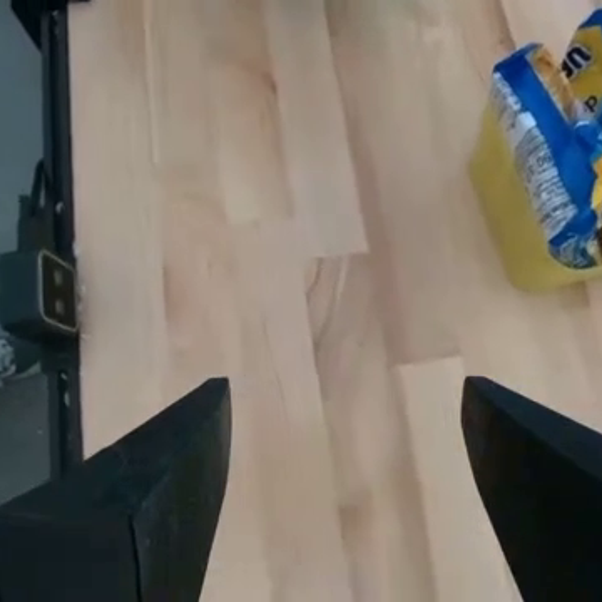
**I'm aiming for the yellow tray located at (517, 234): left or right from here?**
right

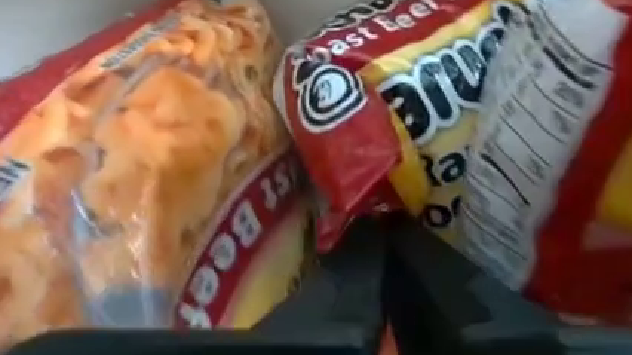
**I'm aiming for the red packet located at (465, 82): left or right from here?**
right

